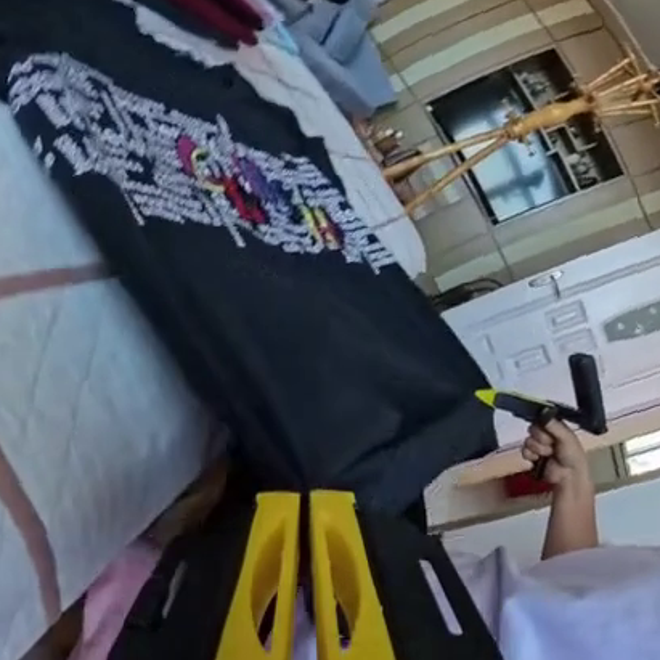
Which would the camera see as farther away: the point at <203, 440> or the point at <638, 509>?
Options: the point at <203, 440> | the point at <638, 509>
the point at <638, 509>
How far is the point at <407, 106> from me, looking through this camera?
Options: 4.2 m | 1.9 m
4.2 m
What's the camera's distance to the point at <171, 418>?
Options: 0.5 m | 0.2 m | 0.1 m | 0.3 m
0.3 m
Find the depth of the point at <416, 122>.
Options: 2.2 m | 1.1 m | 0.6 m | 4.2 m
4.2 m
